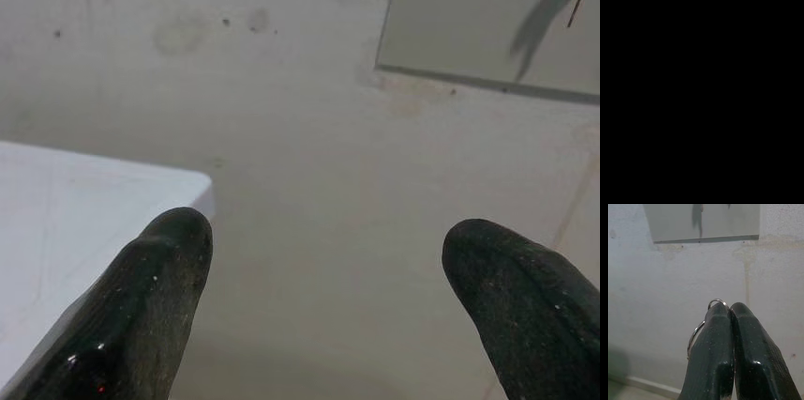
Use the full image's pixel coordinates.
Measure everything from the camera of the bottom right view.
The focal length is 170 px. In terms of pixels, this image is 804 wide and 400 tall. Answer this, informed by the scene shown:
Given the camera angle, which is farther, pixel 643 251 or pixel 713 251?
pixel 643 251

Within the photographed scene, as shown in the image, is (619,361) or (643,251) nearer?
(643,251)

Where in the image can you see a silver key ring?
(698, 328)

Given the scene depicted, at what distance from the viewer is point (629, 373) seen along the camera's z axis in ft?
3.078

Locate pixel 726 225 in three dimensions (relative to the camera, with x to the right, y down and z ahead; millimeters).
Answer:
(48, -177, 378)

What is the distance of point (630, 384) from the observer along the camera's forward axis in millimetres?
966

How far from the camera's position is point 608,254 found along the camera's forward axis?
0.568m

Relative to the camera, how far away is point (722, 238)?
0.399 meters

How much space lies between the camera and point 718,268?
44.3 centimetres

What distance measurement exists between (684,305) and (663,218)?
0.259 meters

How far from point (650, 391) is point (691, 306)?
2.161 ft

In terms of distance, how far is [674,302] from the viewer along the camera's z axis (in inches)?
22.08

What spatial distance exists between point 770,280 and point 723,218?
185 mm

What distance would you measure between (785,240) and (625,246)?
461 mm

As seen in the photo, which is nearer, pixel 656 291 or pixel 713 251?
pixel 713 251

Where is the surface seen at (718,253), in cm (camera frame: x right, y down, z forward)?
(3.2, -12.5, 42.2)

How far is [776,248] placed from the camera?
0.366 metres

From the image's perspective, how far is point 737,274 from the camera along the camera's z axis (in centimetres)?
43.1
